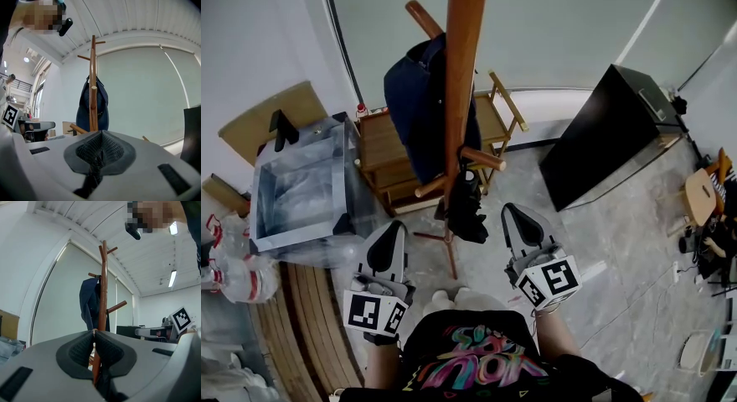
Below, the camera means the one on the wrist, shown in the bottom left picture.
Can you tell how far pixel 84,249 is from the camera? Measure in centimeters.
Around 131.8 centimeters.
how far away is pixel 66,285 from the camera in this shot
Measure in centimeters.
Roughly 96.9 centimeters from the viewpoint.
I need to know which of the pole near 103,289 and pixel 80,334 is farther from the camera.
The pole near 103,289 is more distant.
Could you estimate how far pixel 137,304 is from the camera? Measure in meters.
Somewhere near 3.489 meters.
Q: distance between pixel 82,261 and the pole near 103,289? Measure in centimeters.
Around 141.0 centimeters.
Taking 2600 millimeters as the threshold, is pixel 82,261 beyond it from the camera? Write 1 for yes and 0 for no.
0
